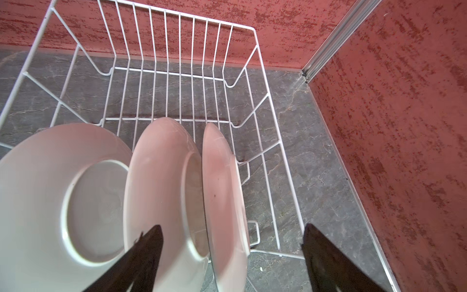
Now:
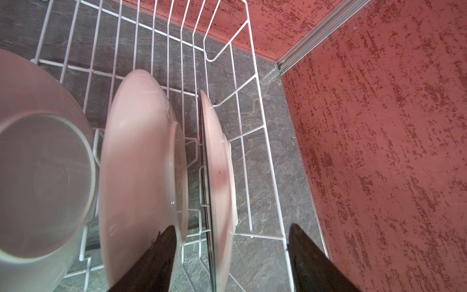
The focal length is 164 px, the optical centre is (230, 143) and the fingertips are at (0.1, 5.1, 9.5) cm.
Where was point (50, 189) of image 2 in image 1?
[109, 212]
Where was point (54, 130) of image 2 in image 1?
[111, 169]
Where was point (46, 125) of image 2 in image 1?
[106, 167]
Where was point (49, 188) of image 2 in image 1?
[108, 211]
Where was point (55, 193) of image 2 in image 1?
[112, 214]
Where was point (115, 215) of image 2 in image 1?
[136, 228]
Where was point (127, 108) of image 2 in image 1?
[146, 153]
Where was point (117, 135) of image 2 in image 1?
[138, 172]
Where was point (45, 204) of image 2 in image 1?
[106, 223]
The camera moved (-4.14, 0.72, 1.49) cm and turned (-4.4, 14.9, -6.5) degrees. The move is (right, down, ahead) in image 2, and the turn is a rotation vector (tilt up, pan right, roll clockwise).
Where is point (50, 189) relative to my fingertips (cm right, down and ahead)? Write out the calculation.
In image 1: (109, 212)
Lens distortion: small
Corrected for the turn = (109, 212) rotated by (4.4, -14.9, 6.5) degrees = (22, 195)
Disparity in x = 22 - 50 = -28 px
Pixels from centre = 22 - 230 = -208 px
Depth = (focal length * move right - pixels from centre * move ahead) / disparity = (164 * (-4.14) - (-208) * 1.49) / (-28) = (-678.96 - (-309.92)) / (-28) = -369.04 / (-28) = 13.2 cm
Right of the camera: about -14.5 cm
Down from the camera: about 3.5 cm
Offset = (right, down, depth) - fingertips = (-14.5, 3.5, 13.2) - (0.1, 5.1, 9.5) = (-14.6, -1.6, 3.7) cm
Between the fingers? no
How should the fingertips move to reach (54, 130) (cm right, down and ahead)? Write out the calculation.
In image 1: (111, 169)
Lens distortion: small
Corrected for the turn = (111, 169) rotated by (4.4, -14.9, 6.5) degrees = (28, 141)
Disparity in x = 28 - 54 = -26 px
Pixels from centre = 28 - 230 = -202 px
Depth = (focal length * move right - pixels from centre * move ahead) / disparity = (164 * (-4.14) - (-202) * 1.49) / (-26) = (-678.96 - (-300.98)) / (-26) = -377.98 / (-26) = 14.5 cm
Right of the camera = (x - centre x) * depth / focal length = (54 - 230) * 14.5 / 164 = -15.6 cm
Down from the camera = (y - centre y) * depth / focal length = (130 - 143) * 14.5 / 164 = -1.1 cm
Offset = (right, down, depth) - fingertips = (-15.6, -1.1, 14.5) - (0.1, 5.1, 9.5) = (-15.7, -6.2, 5.0) cm
Between the fingers? no
